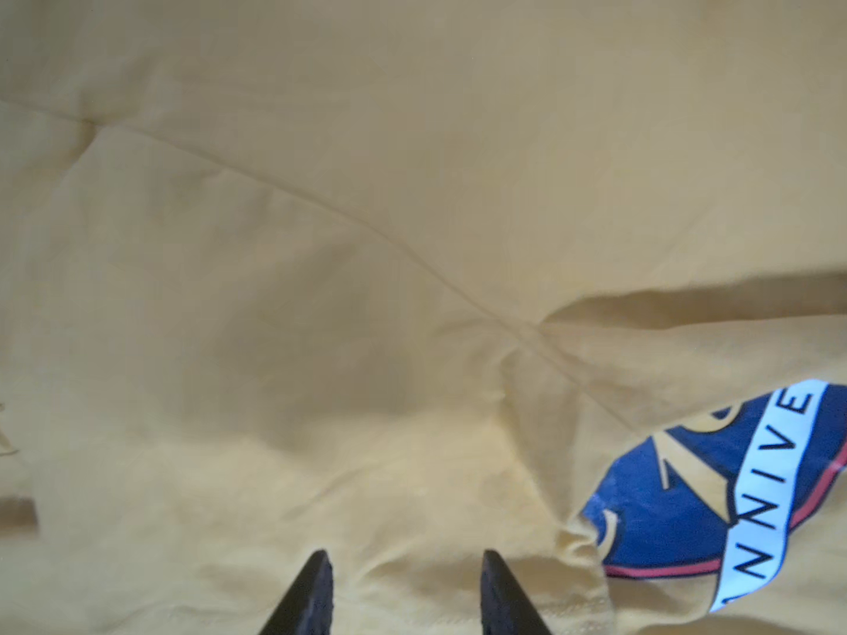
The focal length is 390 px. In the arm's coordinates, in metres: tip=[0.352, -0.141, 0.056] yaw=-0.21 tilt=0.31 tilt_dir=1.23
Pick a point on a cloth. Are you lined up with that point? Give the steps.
Cloth: at (366, 257)
Where the gripper would land: (394, 480)
Error right in the picture ≈ -0.009 m
Error up in the picture ≈ 0.072 m
Picture right, in the arm's axes = (cos(yaw), sin(yaw)) = (cos(-0.21), sin(-0.21)) = (0.978, -0.208)
Picture up, in the arm's axes = (-sin(yaw), cos(yaw)) = (0.208, 0.978)
Move = error right × picture right + error up × picture up = -0.009 × (0.978, -0.208) + 0.072 × (0.208, 0.978) = (0.006, 0.072) m
Target = tip + move = (0.352, -0.141) + (0.006, 0.072) = (0.358, -0.069) m
Distance to move = √(0.006² + 0.072²) = 0.072 m
Lined up (within 0.02 m)? 0.072 ≥ 0.02, so no
